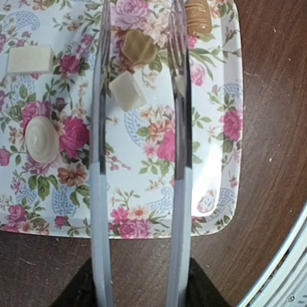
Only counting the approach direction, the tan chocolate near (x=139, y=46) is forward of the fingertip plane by 0.109 metres.
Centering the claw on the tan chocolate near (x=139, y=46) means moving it 0.001 metres left and 0.092 metres up.
